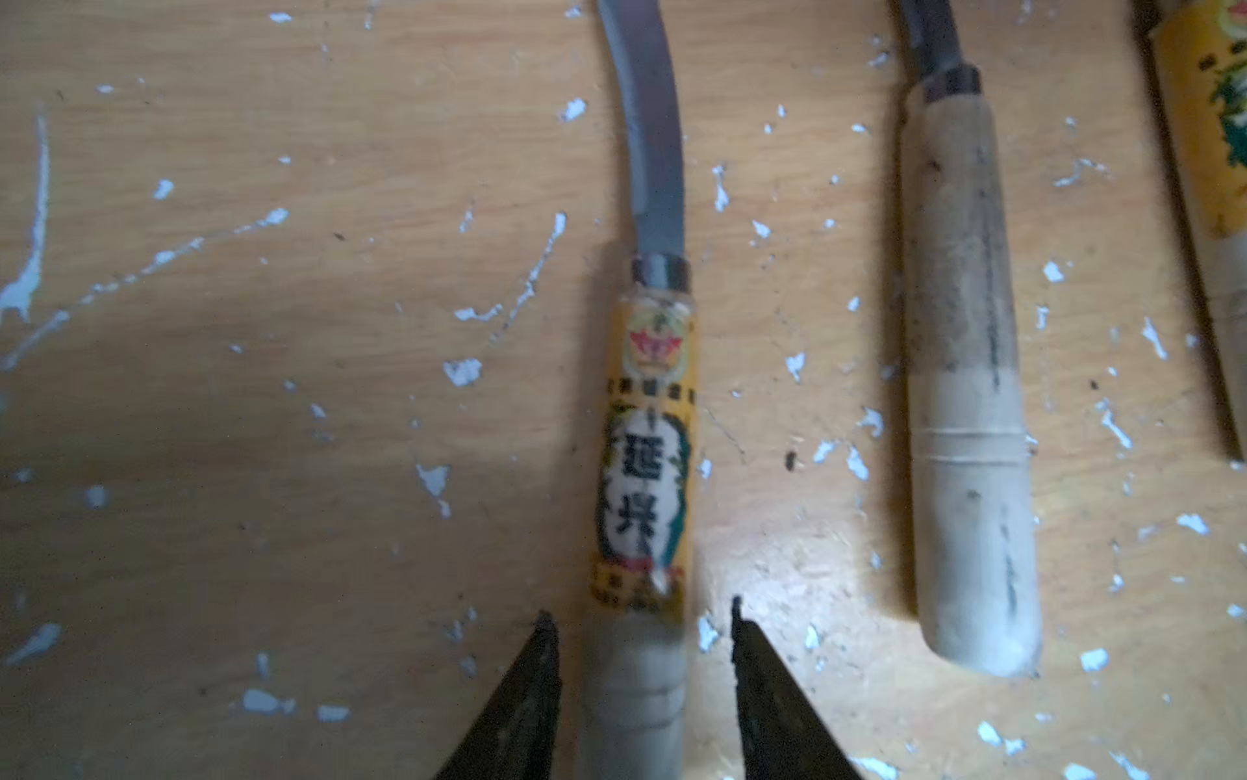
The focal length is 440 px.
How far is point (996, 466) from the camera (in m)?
0.098
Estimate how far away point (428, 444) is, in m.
0.106
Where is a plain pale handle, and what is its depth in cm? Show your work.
Position in the image: (981, 619)
Edge pixels: (938, 100), (984, 671)
Apparent span = sqrt((984 - 938)^2 + (671 - 100)^2) = 573 px
Actual span ≈ 12.7 cm
Depth = focal length * actual span / apparent span = 440 * 12.7 / 573 = 9.8 cm
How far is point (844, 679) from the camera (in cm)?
11.5
